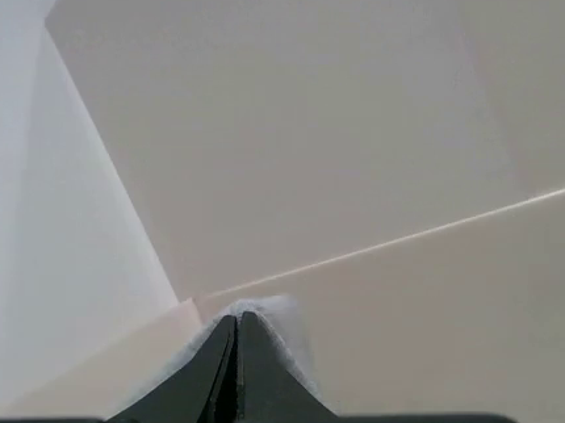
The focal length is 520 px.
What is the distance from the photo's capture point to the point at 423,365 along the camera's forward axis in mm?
739

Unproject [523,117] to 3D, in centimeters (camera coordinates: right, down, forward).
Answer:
(25.9, -10.0, 57.6)

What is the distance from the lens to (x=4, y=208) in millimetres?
867

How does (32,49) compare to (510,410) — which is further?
(32,49)

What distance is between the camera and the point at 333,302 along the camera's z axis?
809mm

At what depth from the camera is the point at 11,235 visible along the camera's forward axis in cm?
86.2

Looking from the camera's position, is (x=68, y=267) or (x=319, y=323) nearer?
(x=319, y=323)

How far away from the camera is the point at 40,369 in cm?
82.1

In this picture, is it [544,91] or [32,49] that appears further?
[32,49]

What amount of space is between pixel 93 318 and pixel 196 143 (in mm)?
369

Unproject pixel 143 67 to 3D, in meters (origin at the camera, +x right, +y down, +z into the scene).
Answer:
(-0.244, -0.251, 0.919)

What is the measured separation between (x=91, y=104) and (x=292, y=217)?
52.1 centimetres

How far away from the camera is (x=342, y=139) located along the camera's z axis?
2.373ft

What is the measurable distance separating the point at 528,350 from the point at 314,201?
0.348 meters

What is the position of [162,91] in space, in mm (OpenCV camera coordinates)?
(-210, -208, 909)

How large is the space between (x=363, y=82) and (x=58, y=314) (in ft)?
2.079

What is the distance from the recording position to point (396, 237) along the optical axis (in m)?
0.714

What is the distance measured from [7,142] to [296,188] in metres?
0.525

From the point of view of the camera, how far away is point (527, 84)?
1.854 ft

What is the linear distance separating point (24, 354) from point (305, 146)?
22.27 inches

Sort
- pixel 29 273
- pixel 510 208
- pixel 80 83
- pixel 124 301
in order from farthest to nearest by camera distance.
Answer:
pixel 80 83 → pixel 124 301 → pixel 29 273 → pixel 510 208

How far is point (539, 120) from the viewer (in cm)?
56.7

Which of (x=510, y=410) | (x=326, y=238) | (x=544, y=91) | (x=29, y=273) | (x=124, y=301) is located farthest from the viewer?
(x=124, y=301)
